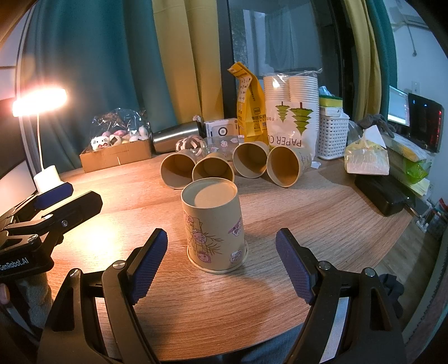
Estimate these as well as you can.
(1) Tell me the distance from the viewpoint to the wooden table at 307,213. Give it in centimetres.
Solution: 23.9 centimetres.
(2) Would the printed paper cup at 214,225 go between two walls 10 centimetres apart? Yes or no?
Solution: yes
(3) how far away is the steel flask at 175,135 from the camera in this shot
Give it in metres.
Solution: I'd estimate 0.512 metres.
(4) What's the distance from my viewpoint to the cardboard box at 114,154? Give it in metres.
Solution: Maybe 0.465 metres.
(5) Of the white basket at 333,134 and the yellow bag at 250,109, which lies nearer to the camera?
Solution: I'd say the white basket.
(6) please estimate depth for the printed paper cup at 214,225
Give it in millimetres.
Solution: Around 145 millimetres.
